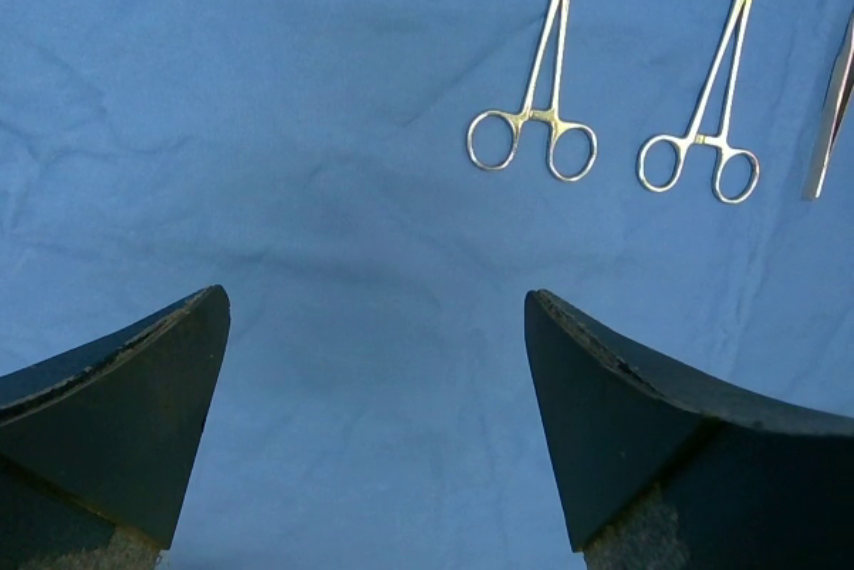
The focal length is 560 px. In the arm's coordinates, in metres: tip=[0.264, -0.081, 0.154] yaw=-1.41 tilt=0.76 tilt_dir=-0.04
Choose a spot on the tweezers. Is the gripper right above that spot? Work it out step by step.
Tweezers: pixel (843, 73)
Where the gripper would land: (340, 229)
Offset right in the picture ≈ 0.283 m
Offset up in the picture ≈ 0.085 m
Picture right, in the arm's axes = (cos(yaw), sin(yaw)) = (cos(-1.41), sin(-1.41)) = (0.160, -0.987)
Picture up, in the arm's axes = (-sin(yaw), cos(yaw)) = (0.987, 0.160)
Move = offset right · picture right + offset up · picture up = 0.283 · (0.160, -0.987) + 0.085 · (0.987, 0.160) = (0.129, -0.266) m
Goal = tip + move = (0.264, -0.081) + (0.129, -0.266) = (0.393, -0.347) m
Distance to move = √(0.129² + (-0.266)²) = 0.296 m
Lined up (within 0.02 m)? 0.296 ≥ 0.02, so no
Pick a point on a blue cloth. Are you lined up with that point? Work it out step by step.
Blue cloth: pixel (223, 87)
Where the gripper would land: (340, 229)
Offset right in the picture ≈ -0.055 m
Offset up in the picture ≈ 0.069 m
Picture right, in the arm's axes = (cos(yaw), sin(yaw)) = (cos(-1.41), sin(-1.41)) = (0.160, -0.987)
Picture up, in the arm's axes = (-sin(yaw), cos(yaw)) = (0.987, 0.160)
Move = offset right · picture right + offset up · picture up = -0.055 · (0.160, -0.987) + 0.069 · (0.987, 0.160) = (0.059, 0.065) m
Goal = tip + move = (0.264, -0.081) + (0.059, 0.065) = (0.323, -0.016) m
Distance to move = √(0.059² + 0.065²) = 0.088 m
Lined up (within 0.02 m)? 0.088 ≥ 0.02, so no
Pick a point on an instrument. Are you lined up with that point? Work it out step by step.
Instrument: pixel (549, 115)
Where the gripper would land: (340, 229)
Offset right in the picture ≈ 0.108 m
Offset up in the picture ≈ 0.058 m
Picture right, in the arm's axes = (cos(yaw), sin(yaw)) = (cos(-1.41), sin(-1.41)) = (0.160, -0.987)
Picture up, in the arm's axes = (-sin(yaw), cos(yaw)) = (0.987, 0.160)
Move = offset right · picture right + offset up · picture up = 0.108 · (0.160, -0.987) + 0.058 · (0.987, 0.160) = (0.075, -0.097) m
Goal = tip + move = (0.264, -0.081) + (0.075, -0.097) = (0.339, -0.178) m
Distance to move = √(0.075² + (-0.097)²) = 0.123 m
Lined up (within 0.02 m)? 0.123 ≥ 0.02, so no
